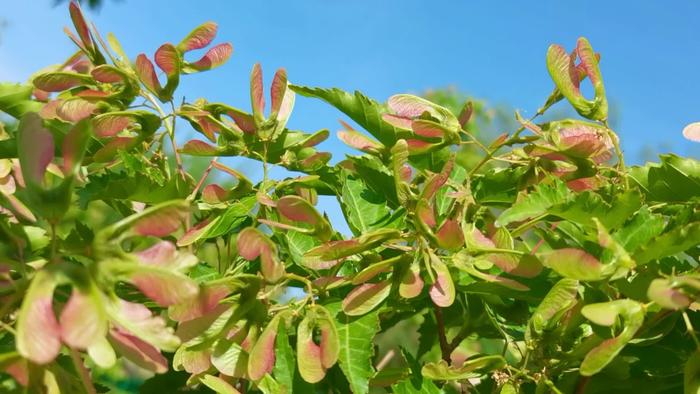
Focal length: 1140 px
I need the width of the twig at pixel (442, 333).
0.1 inches.
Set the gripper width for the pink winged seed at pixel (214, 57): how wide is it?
0.3 inches.
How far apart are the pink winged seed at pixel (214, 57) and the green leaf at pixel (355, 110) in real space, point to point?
2.6 inches.
